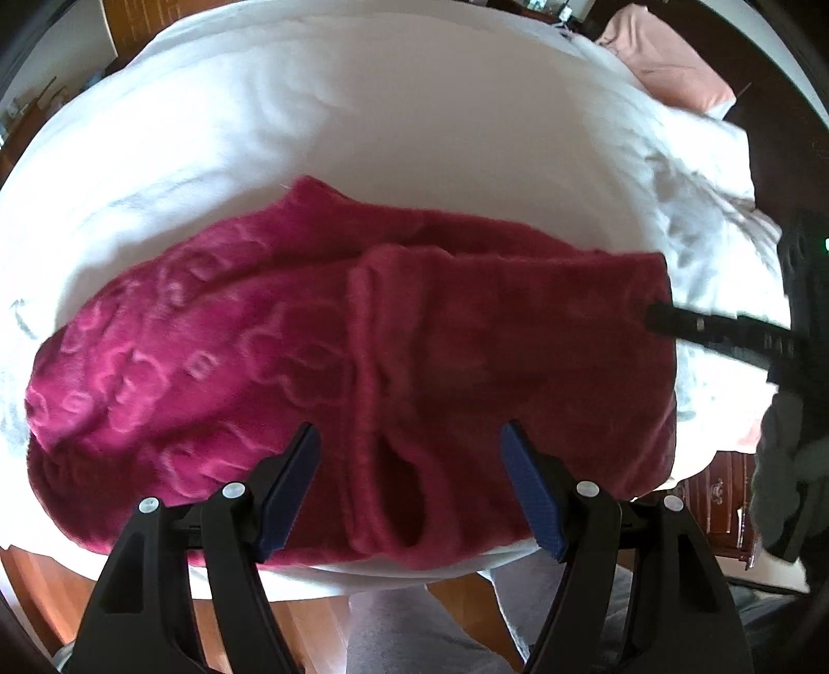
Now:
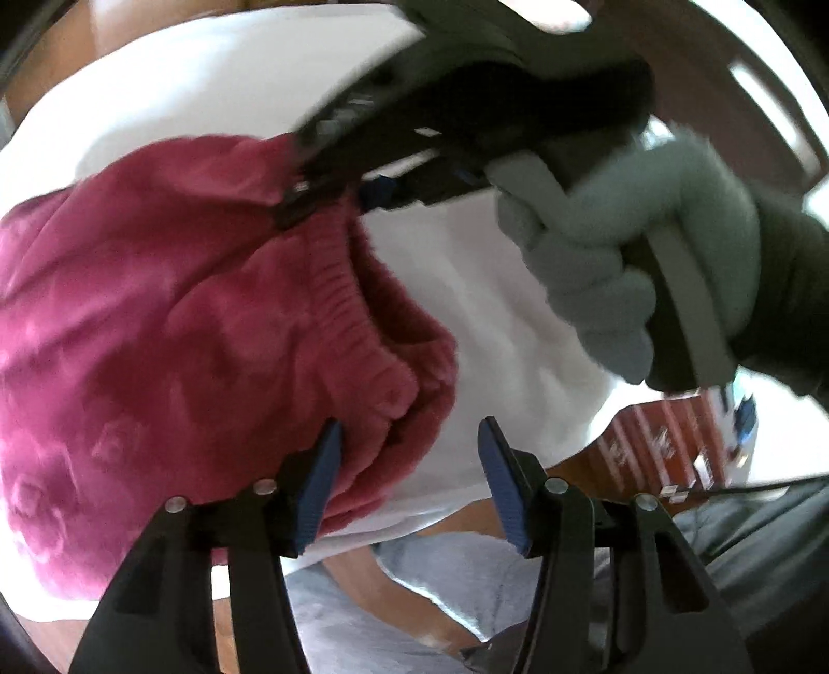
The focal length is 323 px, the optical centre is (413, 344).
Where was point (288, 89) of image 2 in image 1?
[544, 135]
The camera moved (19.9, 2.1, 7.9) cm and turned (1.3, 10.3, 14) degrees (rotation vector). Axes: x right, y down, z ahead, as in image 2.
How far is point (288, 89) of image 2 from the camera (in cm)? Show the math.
Same point in image 1: (544, 135)
Lens distortion: too large to triangulate
Depth ≈ 28.8 cm
